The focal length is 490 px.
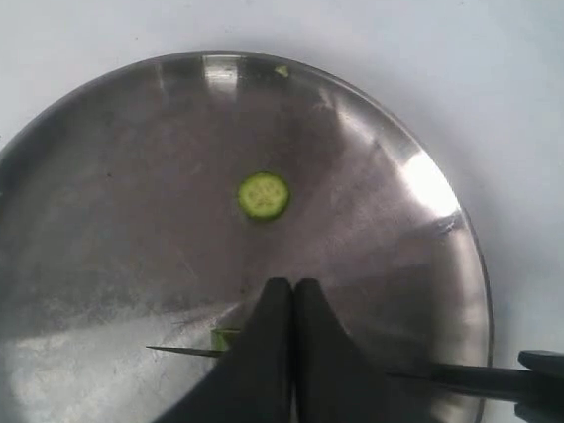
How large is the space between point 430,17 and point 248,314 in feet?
0.734

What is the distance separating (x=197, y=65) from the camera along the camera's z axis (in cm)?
25.4

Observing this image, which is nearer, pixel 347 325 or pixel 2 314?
pixel 2 314

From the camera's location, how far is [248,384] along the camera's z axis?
0.246 ft

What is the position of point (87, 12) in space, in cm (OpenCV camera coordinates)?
(-10.8, -11.0, 26.8)

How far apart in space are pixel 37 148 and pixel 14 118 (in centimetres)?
2.8

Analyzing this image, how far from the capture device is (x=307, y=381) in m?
0.078

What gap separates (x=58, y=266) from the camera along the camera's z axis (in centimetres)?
23.3

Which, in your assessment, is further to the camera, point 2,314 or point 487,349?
point 487,349

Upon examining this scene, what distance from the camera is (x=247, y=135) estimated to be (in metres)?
0.263

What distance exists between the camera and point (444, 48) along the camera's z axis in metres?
0.312

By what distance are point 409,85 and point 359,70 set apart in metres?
0.034

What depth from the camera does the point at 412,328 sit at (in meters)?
0.264

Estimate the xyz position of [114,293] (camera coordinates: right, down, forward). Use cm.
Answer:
(-8.0, 3.9, 23.7)

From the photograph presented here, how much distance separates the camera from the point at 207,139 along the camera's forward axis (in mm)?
259

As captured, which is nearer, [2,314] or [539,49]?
[2,314]

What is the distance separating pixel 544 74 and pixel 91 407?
0.331 m

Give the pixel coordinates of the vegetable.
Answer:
(225, 338)
